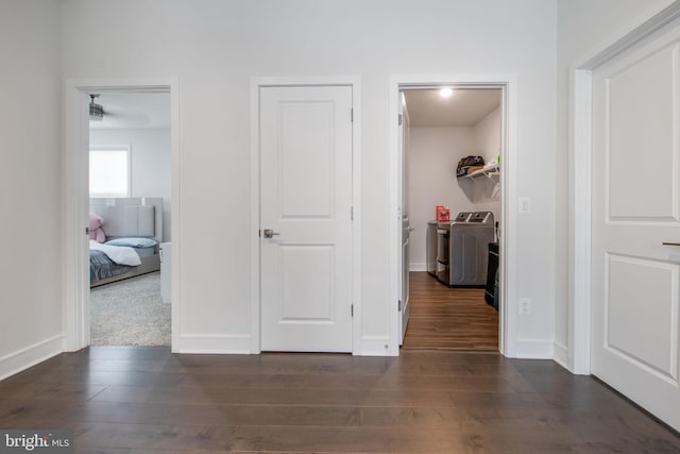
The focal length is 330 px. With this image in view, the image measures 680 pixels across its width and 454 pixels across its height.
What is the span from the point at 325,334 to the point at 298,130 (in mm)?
1517

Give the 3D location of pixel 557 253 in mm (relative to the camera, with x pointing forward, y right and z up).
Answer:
(2330, 1524, -186)

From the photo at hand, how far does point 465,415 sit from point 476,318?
180cm

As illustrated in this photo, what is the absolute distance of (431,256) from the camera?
5.87 m

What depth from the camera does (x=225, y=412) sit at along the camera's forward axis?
170 cm

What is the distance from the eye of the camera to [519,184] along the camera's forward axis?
2.37 metres

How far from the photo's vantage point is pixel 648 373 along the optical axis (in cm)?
171

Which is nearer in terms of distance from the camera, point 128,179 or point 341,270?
point 341,270

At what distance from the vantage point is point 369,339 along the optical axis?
243 cm

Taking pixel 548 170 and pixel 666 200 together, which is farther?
pixel 548 170

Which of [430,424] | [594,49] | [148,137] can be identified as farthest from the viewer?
[148,137]

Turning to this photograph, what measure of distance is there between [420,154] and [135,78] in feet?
15.1

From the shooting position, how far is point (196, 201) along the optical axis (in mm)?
2463

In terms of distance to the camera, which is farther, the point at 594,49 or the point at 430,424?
the point at 594,49

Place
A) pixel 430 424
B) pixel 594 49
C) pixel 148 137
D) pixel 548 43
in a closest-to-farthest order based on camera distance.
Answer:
pixel 430 424 < pixel 594 49 < pixel 548 43 < pixel 148 137

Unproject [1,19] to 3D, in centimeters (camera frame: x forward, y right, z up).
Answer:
(207, -211, 129)

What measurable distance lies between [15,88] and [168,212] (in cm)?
415

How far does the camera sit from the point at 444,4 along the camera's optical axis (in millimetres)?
2381

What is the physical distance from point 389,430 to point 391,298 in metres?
0.97

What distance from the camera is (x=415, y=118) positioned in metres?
5.48

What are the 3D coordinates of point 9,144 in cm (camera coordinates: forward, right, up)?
(213, -213, 53)

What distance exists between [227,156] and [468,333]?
246cm

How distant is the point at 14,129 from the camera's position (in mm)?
2170
